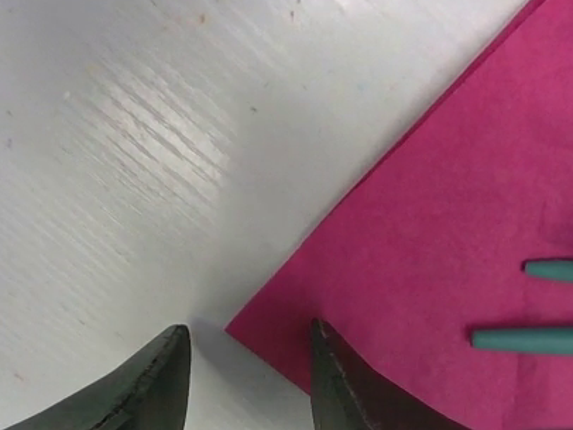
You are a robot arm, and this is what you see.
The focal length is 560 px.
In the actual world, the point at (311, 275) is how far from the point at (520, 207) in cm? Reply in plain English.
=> It comes to 5.3 cm.
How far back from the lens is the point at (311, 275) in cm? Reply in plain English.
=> 14.5 cm.
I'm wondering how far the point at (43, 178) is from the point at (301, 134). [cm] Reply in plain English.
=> My estimate is 6.7 cm.
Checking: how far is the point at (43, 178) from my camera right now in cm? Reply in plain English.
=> 14.2 cm.
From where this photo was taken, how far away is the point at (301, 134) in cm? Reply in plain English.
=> Roughly 13.5 cm.
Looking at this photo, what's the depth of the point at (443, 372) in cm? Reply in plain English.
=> I'd estimate 14.9 cm.
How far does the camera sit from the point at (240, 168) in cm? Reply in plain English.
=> It's 13.8 cm away.
